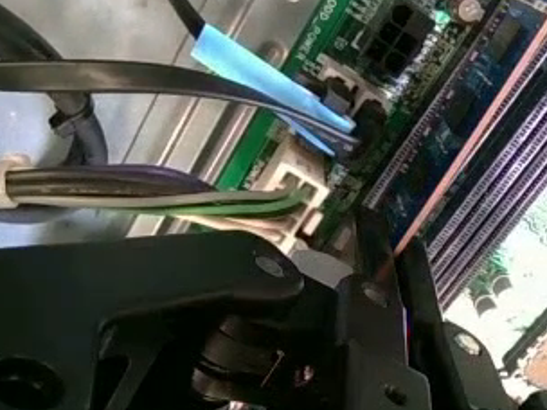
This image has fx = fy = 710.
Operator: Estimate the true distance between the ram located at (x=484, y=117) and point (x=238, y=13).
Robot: approx. 6.2 cm
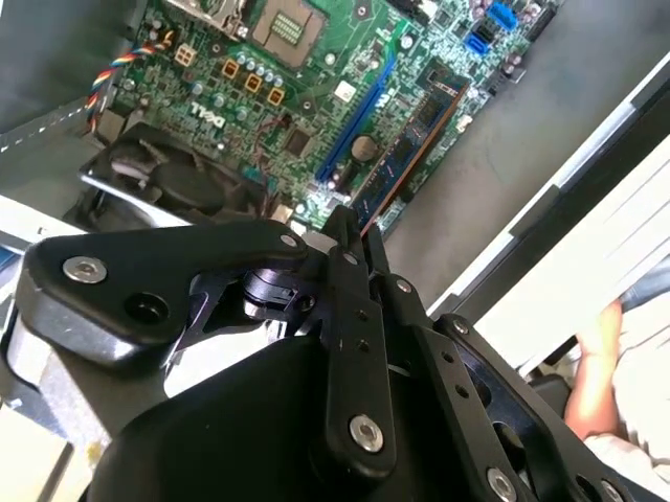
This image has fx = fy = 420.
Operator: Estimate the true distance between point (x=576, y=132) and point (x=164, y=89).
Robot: approx. 27.9 cm
